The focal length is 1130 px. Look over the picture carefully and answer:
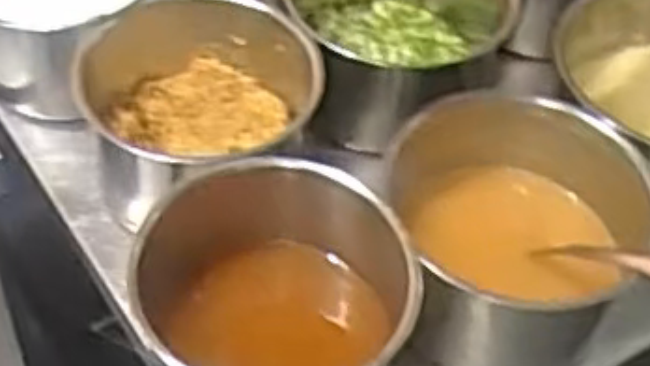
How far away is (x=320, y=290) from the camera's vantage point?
788mm

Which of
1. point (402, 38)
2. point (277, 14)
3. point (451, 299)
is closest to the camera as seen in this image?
point (451, 299)

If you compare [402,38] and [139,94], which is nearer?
[139,94]

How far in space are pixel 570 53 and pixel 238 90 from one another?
0.268m

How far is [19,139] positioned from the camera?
2.950 feet

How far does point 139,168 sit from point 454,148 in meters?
0.237

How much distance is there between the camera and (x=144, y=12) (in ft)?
2.803

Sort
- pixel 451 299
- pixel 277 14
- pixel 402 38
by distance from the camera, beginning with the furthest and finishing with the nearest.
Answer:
pixel 402 38 > pixel 277 14 > pixel 451 299

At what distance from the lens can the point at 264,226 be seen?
761 millimetres

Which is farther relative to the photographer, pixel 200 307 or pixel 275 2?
pixel 275 2

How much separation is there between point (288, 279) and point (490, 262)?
14.1cm

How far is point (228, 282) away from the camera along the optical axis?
2.553 feet

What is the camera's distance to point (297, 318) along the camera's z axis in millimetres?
794

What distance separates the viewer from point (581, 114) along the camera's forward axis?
30.98 inches

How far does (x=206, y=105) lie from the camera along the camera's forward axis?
89.1 centimetres

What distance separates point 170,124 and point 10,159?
13.1cm

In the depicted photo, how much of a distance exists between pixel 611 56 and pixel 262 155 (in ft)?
1.087

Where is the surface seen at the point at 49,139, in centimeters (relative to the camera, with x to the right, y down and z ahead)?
(-22.3, -3.5, 89.6)

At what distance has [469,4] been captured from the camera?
96.6cm

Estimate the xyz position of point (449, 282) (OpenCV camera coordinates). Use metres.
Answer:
(0.074, 0.060, 0.706)

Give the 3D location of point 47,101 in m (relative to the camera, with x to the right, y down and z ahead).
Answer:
(-0.226, -0.066, 0.899)

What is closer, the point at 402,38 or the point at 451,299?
the point at 451,299

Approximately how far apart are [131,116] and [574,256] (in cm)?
34.0
